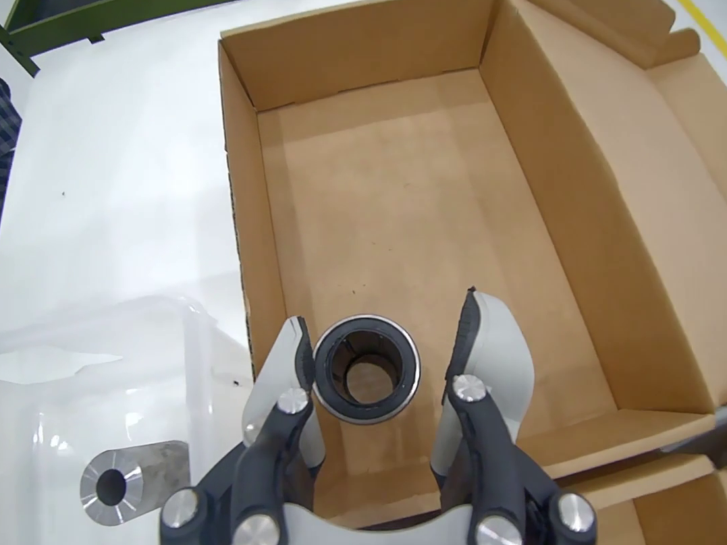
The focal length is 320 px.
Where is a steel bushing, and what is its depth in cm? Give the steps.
Location: (117, 488)
Edges: (131, 445), (136, 517)
Span in pixels = sqrt((136 - 131)^2 + (517 - 445)^2) = 72 px
Actual span ≈ 3.5 cm
Depth = focal length * actual span / span in pixels = 320 * 3.5 / 72 = 15.6 cm
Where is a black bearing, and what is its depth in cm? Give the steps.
Location: (328, 374)
Edges: (366, 314), (369, 424)
Span in pixels = sqrt((369 - 366)^2 + (424 - 314)^2) = 110 px
Actual span ≈ 5.0 cm
Depth = focal length * actual span / span in pixels = 320 * 5.0 / 110 = 14.5 cm
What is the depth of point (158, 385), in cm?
21.6
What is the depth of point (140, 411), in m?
0.212
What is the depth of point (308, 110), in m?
0.272
